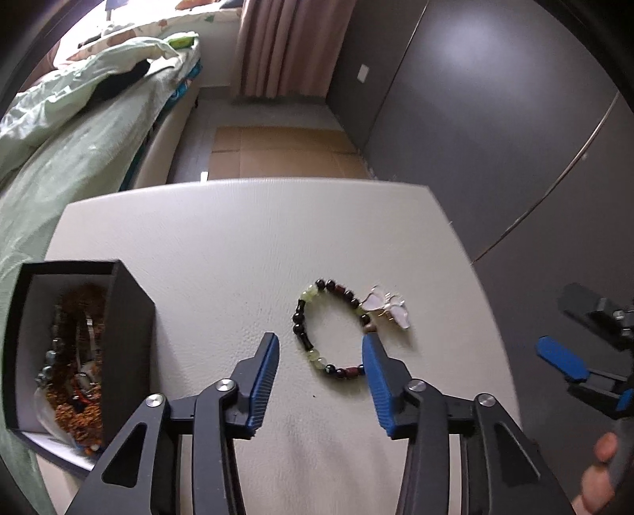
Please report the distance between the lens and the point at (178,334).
The camera is 13.6 cm from the point at (178,334).
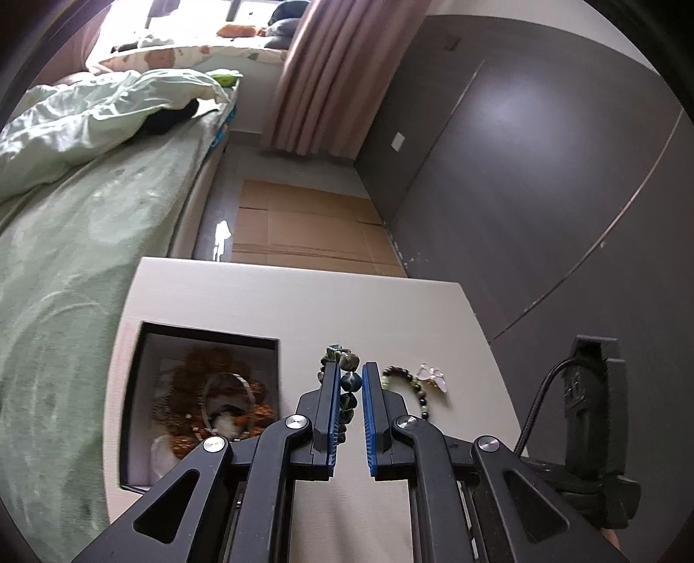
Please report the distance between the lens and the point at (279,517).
The camera is 4.2 cm from the point at (279,517).
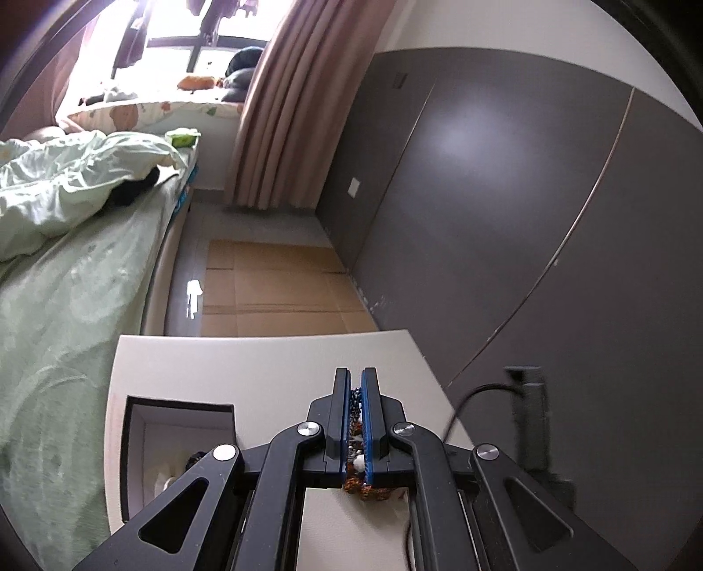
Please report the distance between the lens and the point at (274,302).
The camera is 102.2 cm from the point at (274,302).
